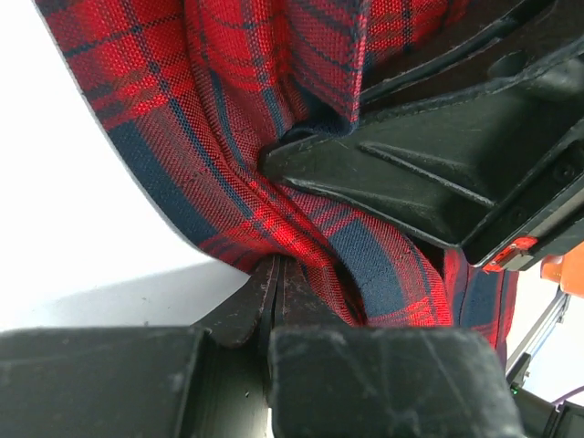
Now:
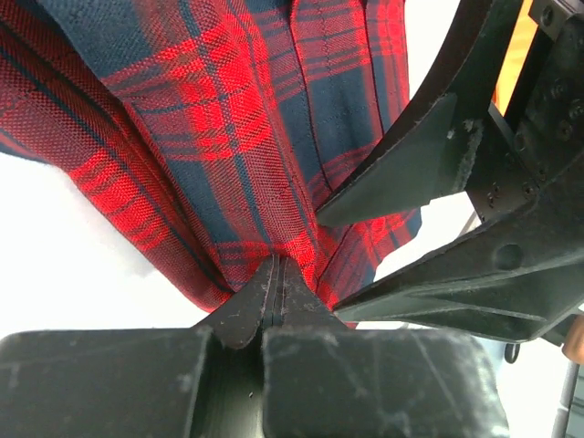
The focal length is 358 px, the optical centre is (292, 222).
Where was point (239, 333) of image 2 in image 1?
on the gripper
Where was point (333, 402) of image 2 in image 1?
on the gripper
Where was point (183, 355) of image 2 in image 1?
on the gripper
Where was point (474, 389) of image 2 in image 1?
on the gripper
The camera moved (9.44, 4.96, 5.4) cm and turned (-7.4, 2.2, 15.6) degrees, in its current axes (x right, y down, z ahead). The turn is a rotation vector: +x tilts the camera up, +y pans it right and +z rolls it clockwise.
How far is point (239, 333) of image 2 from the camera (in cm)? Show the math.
In image 1: it moves with the camera, so can't triangulate
Estimated depth ≈ 7.2 cm
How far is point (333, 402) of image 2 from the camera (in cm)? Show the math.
In image 1: it moves with the camera, so can't triangulate
Estimated depth ≈ 3.0 cm
